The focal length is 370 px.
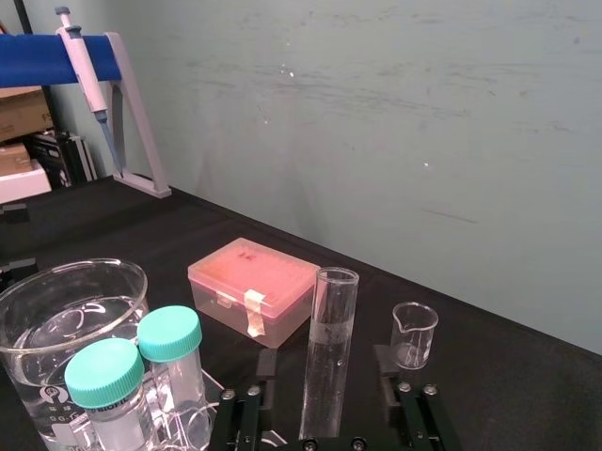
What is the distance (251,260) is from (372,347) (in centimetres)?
15.3

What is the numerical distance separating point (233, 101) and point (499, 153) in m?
0.635

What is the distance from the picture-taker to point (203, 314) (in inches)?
15.97

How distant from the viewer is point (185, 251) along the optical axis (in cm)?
52.0

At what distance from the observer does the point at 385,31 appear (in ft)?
2.100

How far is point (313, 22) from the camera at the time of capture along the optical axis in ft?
2.354

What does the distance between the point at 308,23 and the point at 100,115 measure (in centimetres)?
42.6

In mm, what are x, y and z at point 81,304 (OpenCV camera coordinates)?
(-163, 54, 268)

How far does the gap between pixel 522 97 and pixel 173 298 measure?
568 mm

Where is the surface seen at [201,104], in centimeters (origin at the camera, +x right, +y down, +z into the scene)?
(-28.5, -35.2, 102.4)

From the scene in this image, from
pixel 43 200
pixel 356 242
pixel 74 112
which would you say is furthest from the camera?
pixel 74 112

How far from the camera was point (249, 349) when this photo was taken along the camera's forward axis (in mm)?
360

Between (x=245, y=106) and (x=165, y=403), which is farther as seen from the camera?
(x=245, y=106)

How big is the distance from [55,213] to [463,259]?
744 millimetres

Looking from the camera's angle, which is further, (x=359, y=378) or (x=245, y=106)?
(x=245, y=106)

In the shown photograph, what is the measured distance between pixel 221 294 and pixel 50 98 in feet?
3.539

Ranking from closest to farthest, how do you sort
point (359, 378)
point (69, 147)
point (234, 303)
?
point (359, 378)
point (234, 303)
point (69, 147)

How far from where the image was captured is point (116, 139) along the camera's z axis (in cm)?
70.7

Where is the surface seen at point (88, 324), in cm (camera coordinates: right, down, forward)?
(-15.1, 6.6, 25.8)

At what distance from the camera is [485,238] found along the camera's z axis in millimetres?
668

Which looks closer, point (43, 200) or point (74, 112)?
point (43, 200)

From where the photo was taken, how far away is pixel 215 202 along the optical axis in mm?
1162

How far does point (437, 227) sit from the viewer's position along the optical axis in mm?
720
